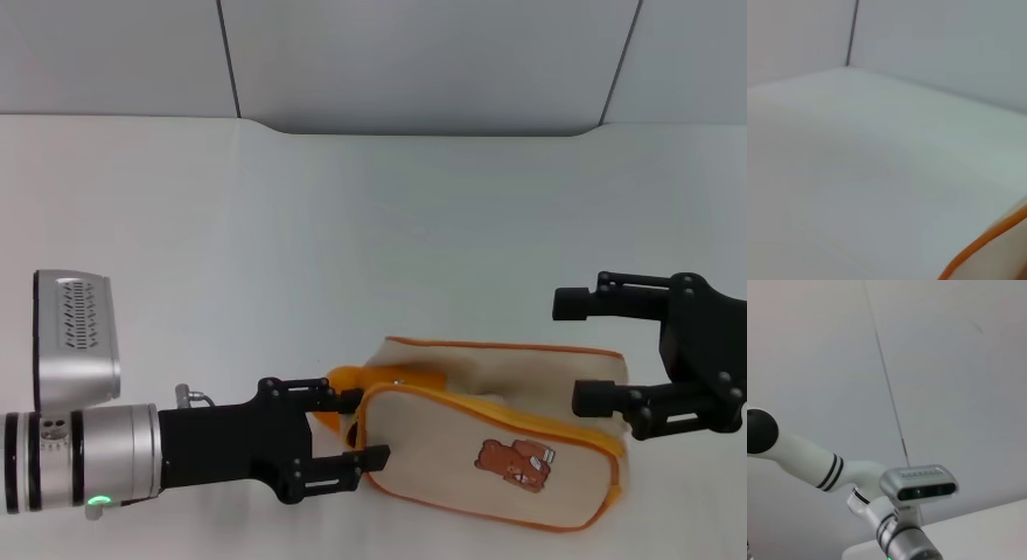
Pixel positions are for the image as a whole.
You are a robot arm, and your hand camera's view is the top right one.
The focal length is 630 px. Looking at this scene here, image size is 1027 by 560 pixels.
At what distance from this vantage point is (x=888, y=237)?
401mm

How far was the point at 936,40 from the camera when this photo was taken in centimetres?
84.6

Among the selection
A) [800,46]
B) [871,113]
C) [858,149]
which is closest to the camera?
[858,149]

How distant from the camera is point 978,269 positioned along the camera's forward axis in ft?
0.84

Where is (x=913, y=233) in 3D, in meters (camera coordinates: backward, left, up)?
(-0.412, -0.017, -0.061)

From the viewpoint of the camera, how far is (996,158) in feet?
1.93

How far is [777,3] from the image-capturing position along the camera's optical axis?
0.70 meters

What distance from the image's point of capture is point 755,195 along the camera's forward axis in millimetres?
431

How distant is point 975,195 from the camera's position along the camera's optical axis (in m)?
0.49

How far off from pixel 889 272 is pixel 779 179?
5.38 inches

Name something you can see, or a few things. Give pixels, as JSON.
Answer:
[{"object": "bag", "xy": [1026, 233]}]

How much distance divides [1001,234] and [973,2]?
0.60 m

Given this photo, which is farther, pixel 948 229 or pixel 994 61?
pixel 994 61

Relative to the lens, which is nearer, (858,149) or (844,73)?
(858,149)

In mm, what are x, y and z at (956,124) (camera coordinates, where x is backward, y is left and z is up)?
(-676, -75, 16)

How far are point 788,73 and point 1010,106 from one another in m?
0.29

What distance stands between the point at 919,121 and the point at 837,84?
0.14 meters

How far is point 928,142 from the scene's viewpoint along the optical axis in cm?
60.1
